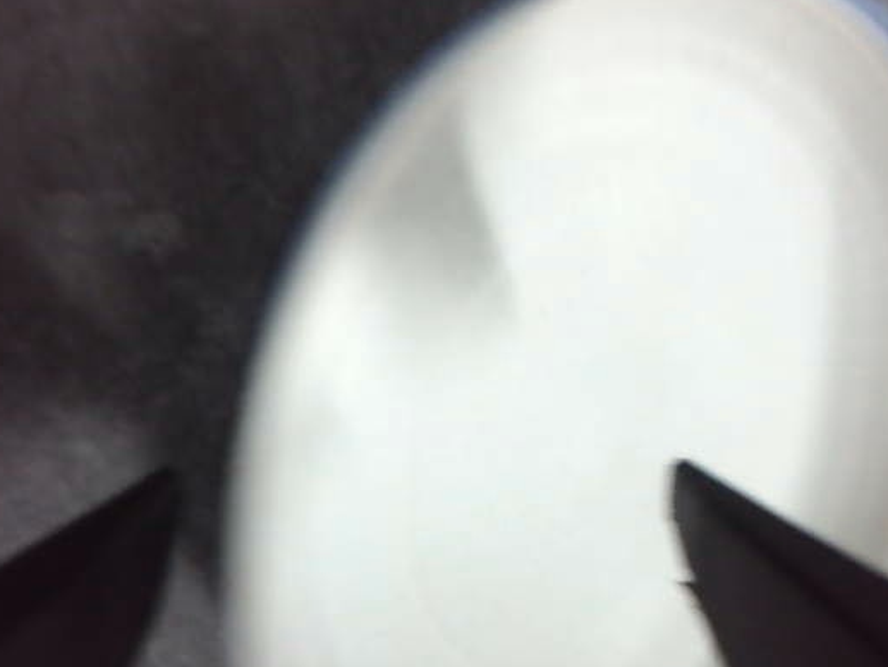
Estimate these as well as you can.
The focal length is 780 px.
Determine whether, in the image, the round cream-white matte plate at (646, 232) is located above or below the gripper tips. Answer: above
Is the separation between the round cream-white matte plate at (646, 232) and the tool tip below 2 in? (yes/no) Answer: no
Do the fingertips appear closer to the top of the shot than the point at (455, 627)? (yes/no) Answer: yes
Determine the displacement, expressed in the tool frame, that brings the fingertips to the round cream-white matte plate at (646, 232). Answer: 2.0 in right / 0.8 in up / 3.0 in forward
